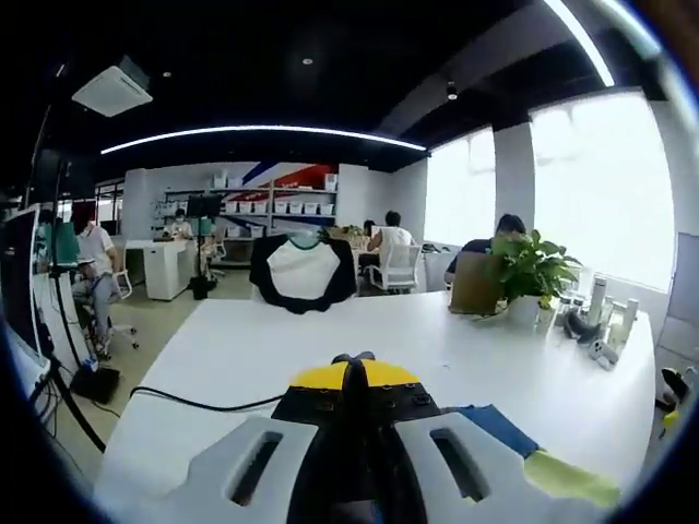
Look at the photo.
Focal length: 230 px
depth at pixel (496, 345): 1.9 feet.
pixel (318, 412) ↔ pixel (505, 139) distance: 10.9 feet.
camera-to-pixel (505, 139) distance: 7.3 feet.
